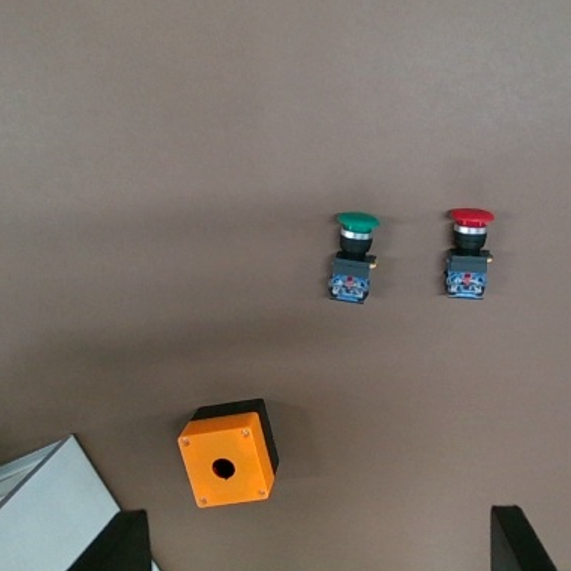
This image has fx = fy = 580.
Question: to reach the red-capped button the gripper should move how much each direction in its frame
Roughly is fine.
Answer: 11 cm right, 10 cm up, 36 cm forward

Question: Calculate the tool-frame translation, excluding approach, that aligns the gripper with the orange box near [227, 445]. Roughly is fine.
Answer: 11 cm left, 11 cm down

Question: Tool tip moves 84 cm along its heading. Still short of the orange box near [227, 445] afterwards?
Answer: no

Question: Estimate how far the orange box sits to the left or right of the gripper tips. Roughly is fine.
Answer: 11 cm left

